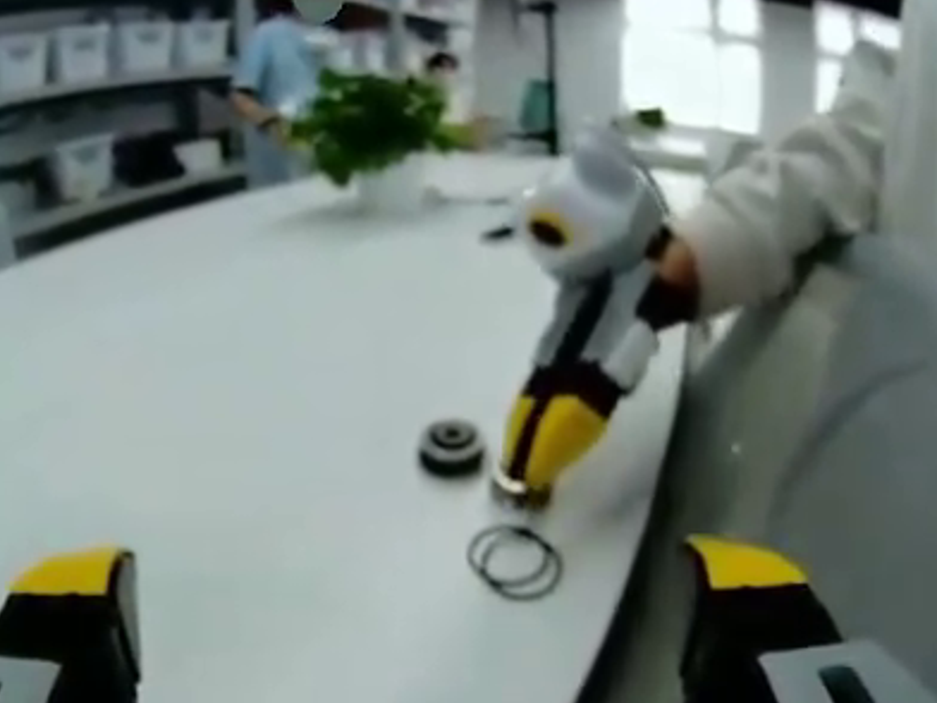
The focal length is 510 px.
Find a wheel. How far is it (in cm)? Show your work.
Location: (450, 448)
Edges: (419, 448), (486, 448)
Size in pixels = 486 - 419 = 67 px
True size ≈ 4.3 cm
Depth = focal length * true size / size in pixels = 510 * 4.3 / 67 = 32.7 cm
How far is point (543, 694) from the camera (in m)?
0.173
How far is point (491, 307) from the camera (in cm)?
56.8
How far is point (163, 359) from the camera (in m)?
0.476
